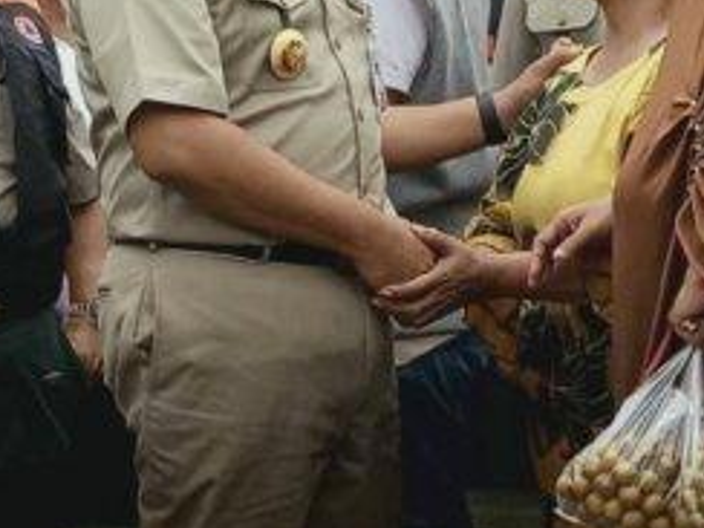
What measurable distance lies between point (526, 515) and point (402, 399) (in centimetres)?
85

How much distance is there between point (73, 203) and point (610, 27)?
1.56m

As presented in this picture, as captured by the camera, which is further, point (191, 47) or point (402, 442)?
point (402, 442)

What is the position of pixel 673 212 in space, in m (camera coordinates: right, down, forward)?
(0.56, -0.09, 4.12)

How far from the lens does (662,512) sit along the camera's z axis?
390 centimetres

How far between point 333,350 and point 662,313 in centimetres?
84

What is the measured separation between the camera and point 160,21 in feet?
15.0

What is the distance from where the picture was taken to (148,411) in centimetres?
469

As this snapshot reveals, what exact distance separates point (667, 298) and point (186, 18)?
112 centimetres

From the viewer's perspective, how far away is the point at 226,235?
186 inches

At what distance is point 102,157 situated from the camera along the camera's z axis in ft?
16.1

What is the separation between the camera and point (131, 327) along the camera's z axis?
4.70 metres

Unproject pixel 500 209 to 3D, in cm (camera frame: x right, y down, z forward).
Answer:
(32, -12, 517)

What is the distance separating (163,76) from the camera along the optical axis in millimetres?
4540

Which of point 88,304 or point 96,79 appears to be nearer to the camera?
point 96,79

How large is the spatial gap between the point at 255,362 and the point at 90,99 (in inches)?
26.1

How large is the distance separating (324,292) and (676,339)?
36.1 inches

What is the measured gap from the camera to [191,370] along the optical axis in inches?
183

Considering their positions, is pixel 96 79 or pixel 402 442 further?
pixel 402 442

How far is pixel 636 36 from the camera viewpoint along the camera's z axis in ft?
16.4

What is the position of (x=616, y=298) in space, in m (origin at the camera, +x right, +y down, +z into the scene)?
(0.47, 0.06, 4.29)
